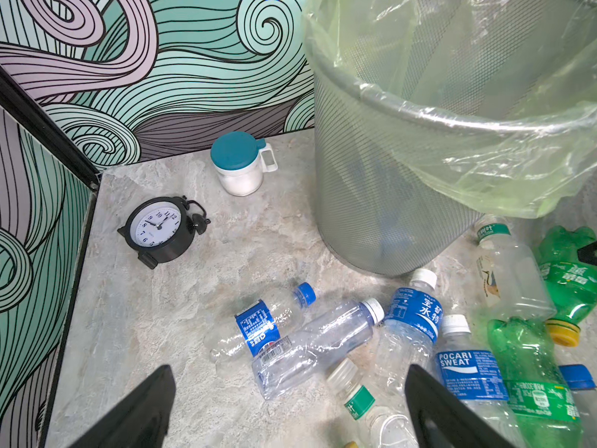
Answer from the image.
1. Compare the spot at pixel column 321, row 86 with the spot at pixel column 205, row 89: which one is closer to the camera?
The spot at pixel column 321, row 86 is nearer the lens.
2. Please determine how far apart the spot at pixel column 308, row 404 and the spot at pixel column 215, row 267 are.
That's roughly 23.6 centimeters.
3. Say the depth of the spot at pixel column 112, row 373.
Roughly 34.0 centimeters.
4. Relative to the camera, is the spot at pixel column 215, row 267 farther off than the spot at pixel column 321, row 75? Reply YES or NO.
YES
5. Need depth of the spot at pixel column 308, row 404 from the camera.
Roughly 32.0 centimeters from the viewpoint.
